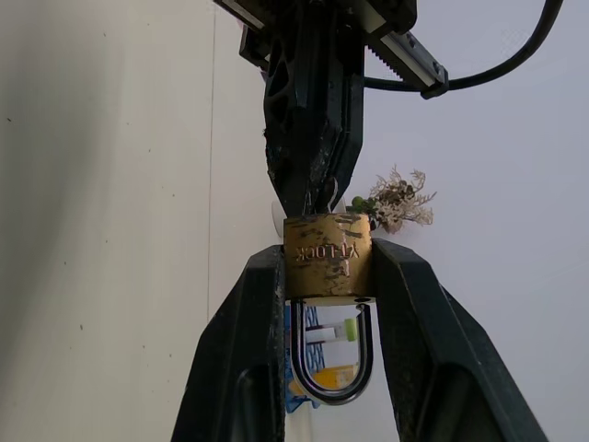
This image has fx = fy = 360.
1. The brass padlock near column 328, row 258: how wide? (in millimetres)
22 millimetres
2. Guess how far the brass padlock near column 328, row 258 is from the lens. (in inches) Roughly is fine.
4 inches
